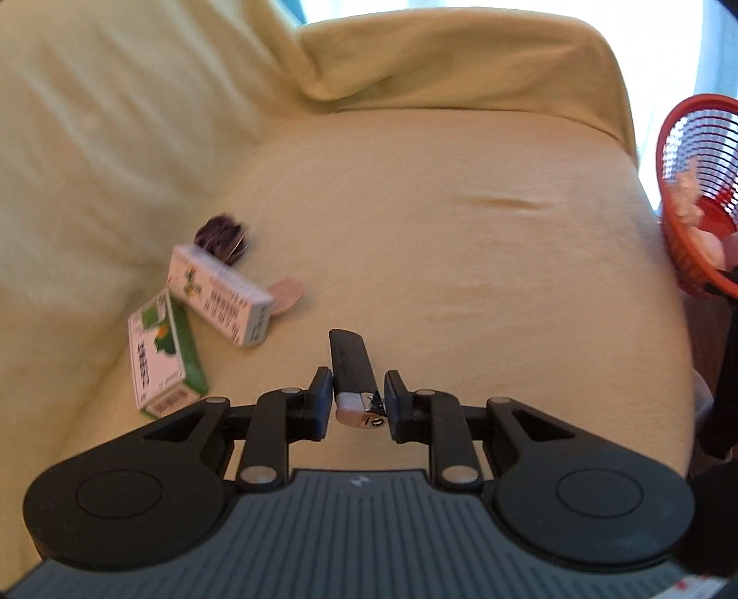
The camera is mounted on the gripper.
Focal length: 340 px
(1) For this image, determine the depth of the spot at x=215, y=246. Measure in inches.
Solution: 12.4
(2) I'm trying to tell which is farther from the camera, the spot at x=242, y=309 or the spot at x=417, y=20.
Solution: spot at x=417, y=20
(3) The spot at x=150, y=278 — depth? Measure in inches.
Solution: 12.6
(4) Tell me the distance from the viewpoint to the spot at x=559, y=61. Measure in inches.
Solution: 14.2
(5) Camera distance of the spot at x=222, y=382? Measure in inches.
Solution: 10.0
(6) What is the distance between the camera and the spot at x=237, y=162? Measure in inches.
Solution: 17.6
